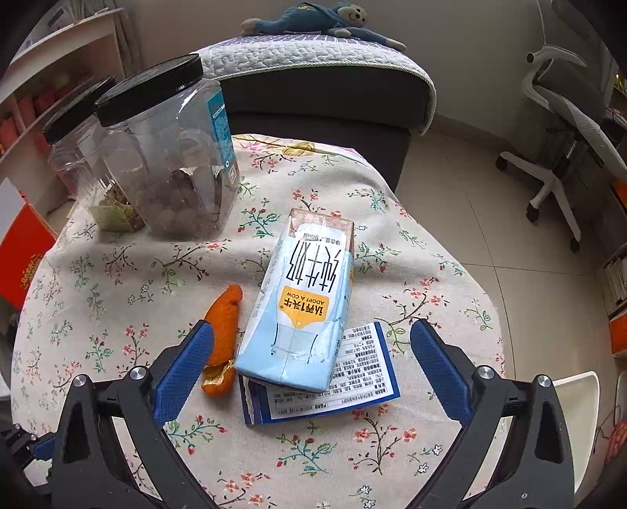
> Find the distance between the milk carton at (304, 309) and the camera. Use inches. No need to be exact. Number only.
5
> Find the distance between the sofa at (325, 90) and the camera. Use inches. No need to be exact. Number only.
14
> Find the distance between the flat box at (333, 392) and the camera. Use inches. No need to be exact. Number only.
5
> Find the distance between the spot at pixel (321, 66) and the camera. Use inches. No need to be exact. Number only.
12
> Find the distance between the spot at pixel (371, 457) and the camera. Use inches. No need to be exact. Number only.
5
